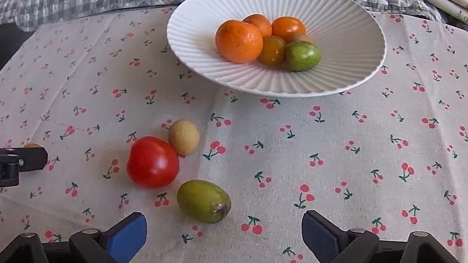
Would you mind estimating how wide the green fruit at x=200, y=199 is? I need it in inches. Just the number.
1.4
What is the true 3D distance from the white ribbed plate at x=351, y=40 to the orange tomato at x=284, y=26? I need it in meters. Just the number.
0.070
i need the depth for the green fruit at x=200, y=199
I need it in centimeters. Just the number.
18.0
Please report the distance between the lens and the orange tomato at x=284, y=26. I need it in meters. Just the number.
0.269
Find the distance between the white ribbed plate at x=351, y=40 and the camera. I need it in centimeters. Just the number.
25.8
